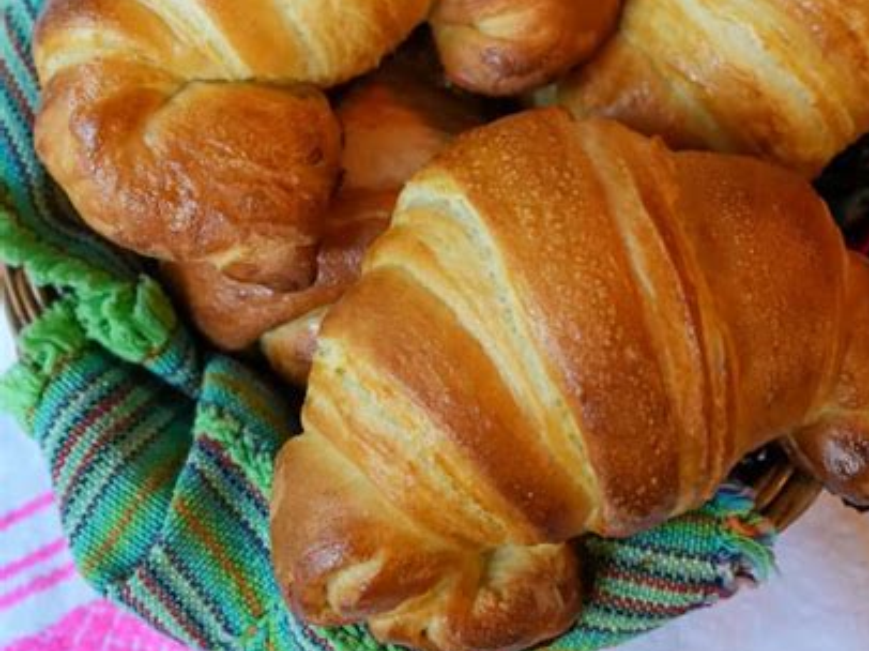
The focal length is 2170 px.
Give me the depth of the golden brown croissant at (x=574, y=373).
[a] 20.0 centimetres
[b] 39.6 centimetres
[b] 39.6 centimetres

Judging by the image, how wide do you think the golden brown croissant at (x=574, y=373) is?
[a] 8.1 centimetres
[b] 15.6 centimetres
[a] 8.1 centimetres

